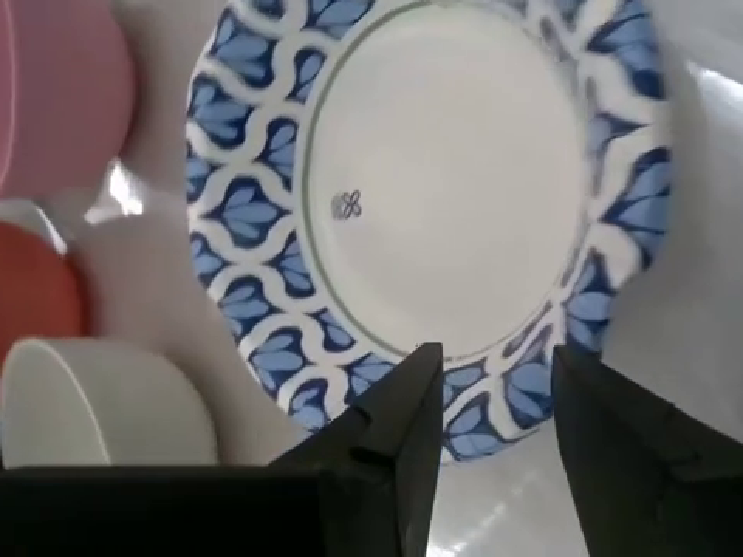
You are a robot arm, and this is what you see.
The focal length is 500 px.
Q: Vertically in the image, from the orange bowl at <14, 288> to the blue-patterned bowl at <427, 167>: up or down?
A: up
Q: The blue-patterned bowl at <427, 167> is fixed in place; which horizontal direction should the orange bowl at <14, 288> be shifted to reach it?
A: right
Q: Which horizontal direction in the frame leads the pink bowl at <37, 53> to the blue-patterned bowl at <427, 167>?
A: right
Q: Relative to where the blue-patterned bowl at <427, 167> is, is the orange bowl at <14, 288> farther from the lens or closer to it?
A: farther
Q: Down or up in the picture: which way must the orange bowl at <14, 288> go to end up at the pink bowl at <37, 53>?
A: up
